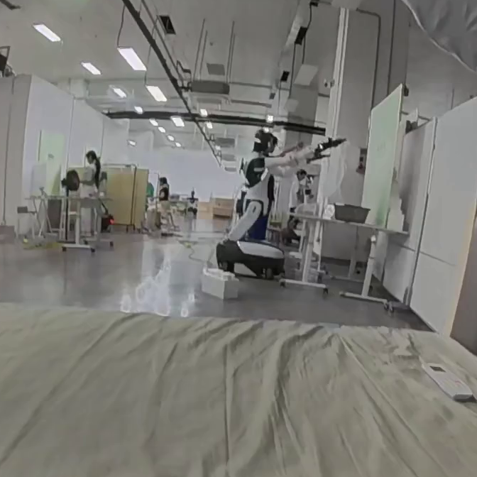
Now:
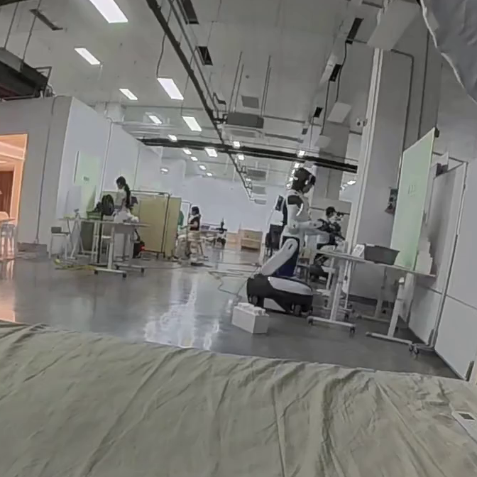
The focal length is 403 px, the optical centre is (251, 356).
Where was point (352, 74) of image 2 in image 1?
[318, 36]
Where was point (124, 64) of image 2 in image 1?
[84, 38]
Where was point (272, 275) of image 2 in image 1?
[242, 240]
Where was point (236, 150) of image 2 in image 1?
[204, 118]
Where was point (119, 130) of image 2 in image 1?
[83, 105]
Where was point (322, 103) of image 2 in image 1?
[289, 67]
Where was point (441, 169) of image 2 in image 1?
[410, 126]
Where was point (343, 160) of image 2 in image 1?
[312, 123]
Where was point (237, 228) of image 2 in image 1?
[208, 197]
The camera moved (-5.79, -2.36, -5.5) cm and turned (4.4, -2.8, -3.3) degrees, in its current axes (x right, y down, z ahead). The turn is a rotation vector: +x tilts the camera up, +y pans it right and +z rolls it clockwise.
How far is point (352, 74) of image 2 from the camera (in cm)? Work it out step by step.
Same point in image 1: (318, 36)
Lens distortion: too large to triangulate
Depth by eye ≈ 583.1 cm
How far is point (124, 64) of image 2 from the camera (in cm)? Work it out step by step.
Same point in image 1: (84, 38)
Lens distortion: too large to triangulate
Depth by eye ≈ 610.7 cm
